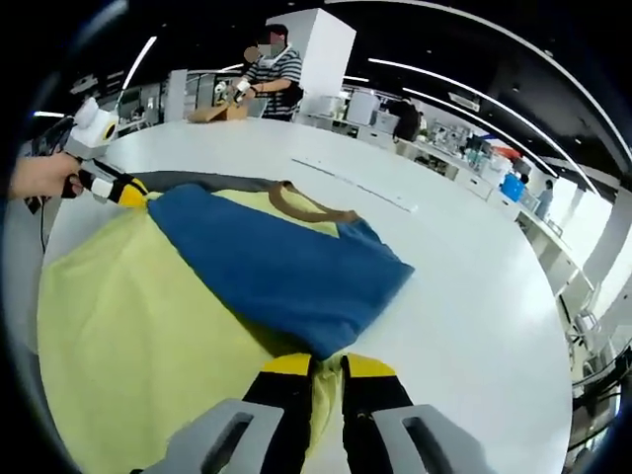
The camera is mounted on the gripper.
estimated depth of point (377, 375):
0.081 metres
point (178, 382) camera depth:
0.092 metres
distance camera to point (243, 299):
0.153 metres
